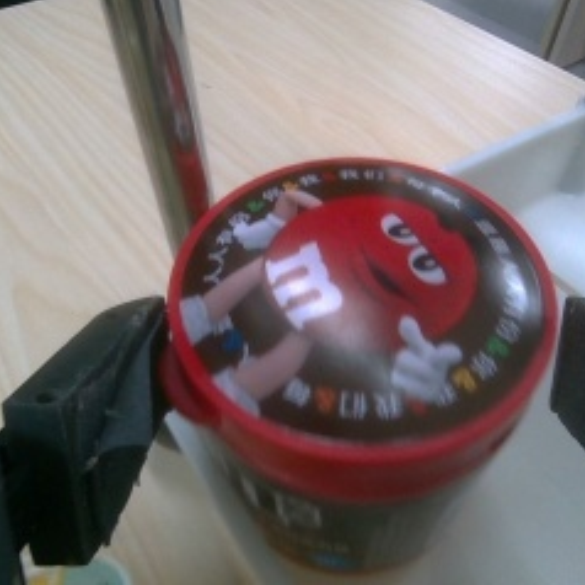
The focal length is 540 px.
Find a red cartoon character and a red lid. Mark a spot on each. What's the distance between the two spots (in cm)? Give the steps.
Red cartoon character: at (362, 271), depth ~ 8.6 cm
Red lid: at (362, 308), depth ~ 8.2 cm
Offset in the image plane ~ 0.6 cm
Depth offset = 8.6 - 8.2 = 0.4 cm
Straight-line distance = sqrt(offset in the image plane**2 + depth offset**2) = sqrt(0.6**2 + 0.4**2) = 0.7 cm
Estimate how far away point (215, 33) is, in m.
0.380
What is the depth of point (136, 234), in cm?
25.4
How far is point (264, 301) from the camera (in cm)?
8.2
